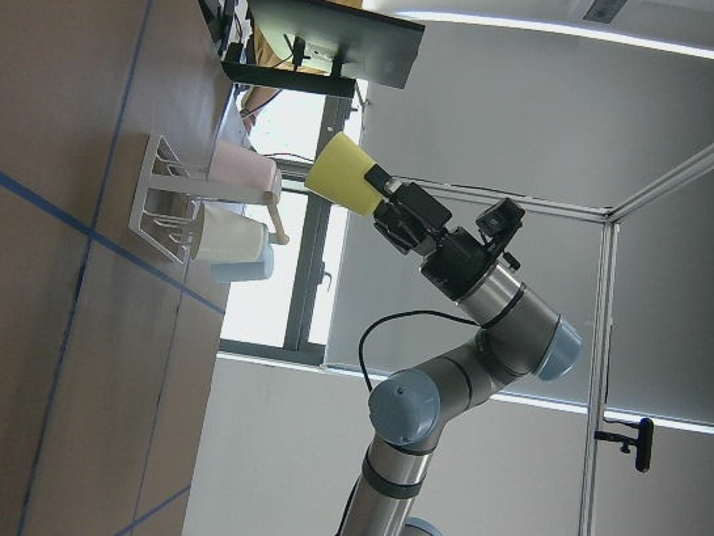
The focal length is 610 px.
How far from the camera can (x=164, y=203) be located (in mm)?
907

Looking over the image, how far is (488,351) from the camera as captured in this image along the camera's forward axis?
73.0 centimetres

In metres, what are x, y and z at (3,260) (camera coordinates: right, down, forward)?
(-0.300, -0.007, 0.522)

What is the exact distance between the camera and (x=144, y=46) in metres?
0.74

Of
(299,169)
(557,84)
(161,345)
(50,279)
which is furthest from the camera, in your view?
(557,84)

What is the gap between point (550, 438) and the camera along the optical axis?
2.45m

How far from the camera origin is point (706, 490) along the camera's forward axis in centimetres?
246.5

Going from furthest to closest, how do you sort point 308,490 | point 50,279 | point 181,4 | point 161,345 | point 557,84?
point 557,84
point 308,490
point 161,345
point 181,4
point 50,279

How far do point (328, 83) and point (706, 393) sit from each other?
2278 millimetres

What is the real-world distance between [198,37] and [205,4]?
0.17m

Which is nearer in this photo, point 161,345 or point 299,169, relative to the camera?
point 161,345

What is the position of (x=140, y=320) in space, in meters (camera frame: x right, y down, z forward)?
(-0.312, 0.076, 0.887)

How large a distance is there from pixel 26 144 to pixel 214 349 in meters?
0.93

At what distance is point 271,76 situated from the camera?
1.27 meters

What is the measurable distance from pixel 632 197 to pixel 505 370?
0.83 metres

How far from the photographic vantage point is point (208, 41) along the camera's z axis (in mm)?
999

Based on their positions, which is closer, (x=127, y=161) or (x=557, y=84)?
(x=127, y=161)

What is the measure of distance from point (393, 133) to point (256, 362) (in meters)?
1.23

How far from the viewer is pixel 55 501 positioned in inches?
27.53

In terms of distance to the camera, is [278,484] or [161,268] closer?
[161,268]

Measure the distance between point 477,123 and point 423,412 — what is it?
2.43 m

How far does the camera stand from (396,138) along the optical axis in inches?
112.56

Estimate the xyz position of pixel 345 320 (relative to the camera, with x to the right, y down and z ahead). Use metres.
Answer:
(-0.051, 0.229, 2.664)
